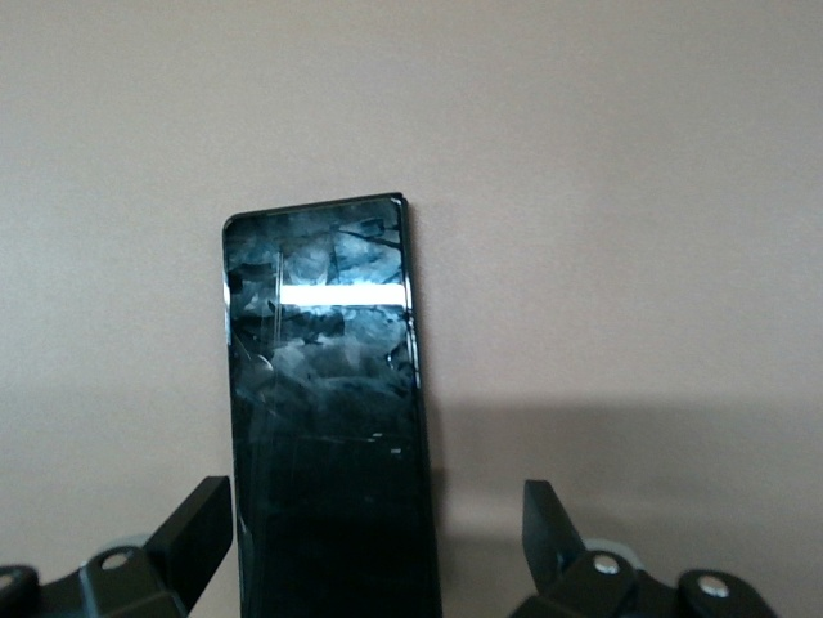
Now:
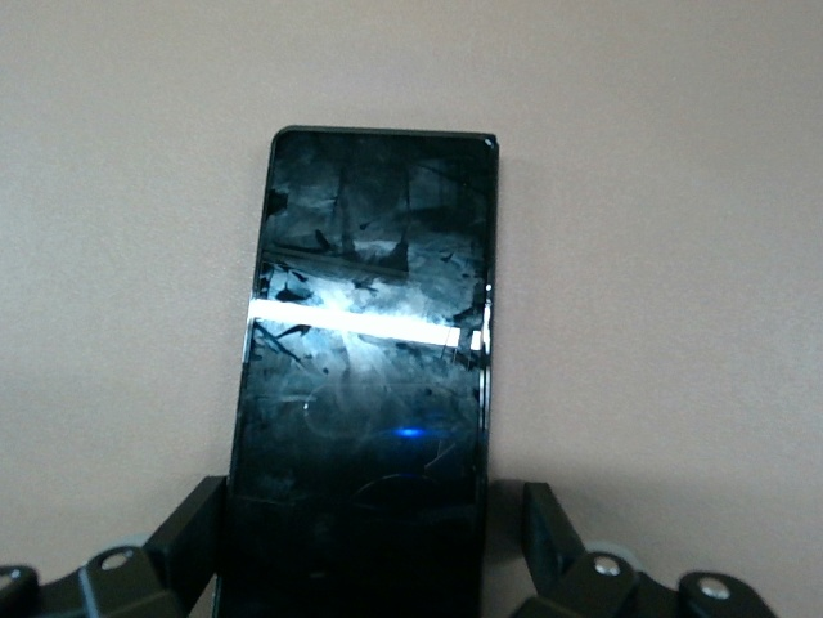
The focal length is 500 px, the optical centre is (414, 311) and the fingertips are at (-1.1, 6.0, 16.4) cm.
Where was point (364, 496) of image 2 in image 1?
[338, 505]
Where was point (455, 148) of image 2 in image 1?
[368, 211]
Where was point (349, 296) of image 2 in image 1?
[301, 351]
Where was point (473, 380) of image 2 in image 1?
[407, 406]
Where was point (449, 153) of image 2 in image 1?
[364, 217]
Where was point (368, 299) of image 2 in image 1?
[316, 351]
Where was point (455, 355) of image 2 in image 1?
[390, 388]
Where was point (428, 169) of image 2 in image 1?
[349, 234]
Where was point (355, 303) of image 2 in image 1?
[307, 356]
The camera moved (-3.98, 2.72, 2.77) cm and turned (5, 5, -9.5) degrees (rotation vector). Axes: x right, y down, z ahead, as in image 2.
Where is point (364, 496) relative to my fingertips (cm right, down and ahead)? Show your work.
Same point in image 1: (338, 505)
Lens distortion: small
Without the rotation = (338, 505) rotated by (-5, -5, 9.5) degrees = (252, 541)
Shift in x = 252 - 364 = -112 px
Pixels from centre = 252 - 414 = -162 px
Depth = (focal length * move right - pixels from centre * move ahead) / shift = (500 * (-3.98) - (-162) * 2.77) / (-112) = (-1990 - (-448.74)) / (-112) = -1541.26 / (-112) = 13.8 cm
Right of the camera = (x - centre x) * depth / focal length = (364 - 414) * 13.8 / 500 = -1.4 cm
Down from the camera = (y - centre y) * depth / focal length = (496 - 311) * 13.8 / 500 = 5.1 cm
From the fingertips = (right, down, depth) - fingertips = (-1.4, 5.1, 13.8) - (-1.1, 6.0, 16.4) = (-0.3, -0.9, -2.6) cm
If I closed now, would that point be between the fingertips? maybe
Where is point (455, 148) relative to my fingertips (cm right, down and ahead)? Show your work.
Same point in image 1: (368, 211)
Lens distortion: small
Without the rotation = (368, 211) rotated by (-5, -5, 9.5) degrees = (338, 245)
Shift in x = 338 - 455 = -117 px
Pixels from centre = 338 - 414 = -76 px
Depth = (focal length * move right - pixels from centre * move ahead) / shift = (500 * (-3.98) - (-76) * 2.77) / (-117) = (-1990 - (-210.52)) / (-117) = -1779.48 / (-117) = 15.2 cm
Right of the camera = (x - centre x) * depth / focal length = (455 - 414) * 15.2 / 500 = 1.2 cm
Down from the camera = (y - centre y) * depth / focal length = (148 - 311) * 15.2 / 500 = -5.0 cm
From the fingertips = (right, down, depth) - fingertips = (1.2, -5.0, 15.2) - (-1.1, 6.0, 16.4) = (2.3, -11.0, -1.2) cm
If I closed now, would that point be between the fingertips? no
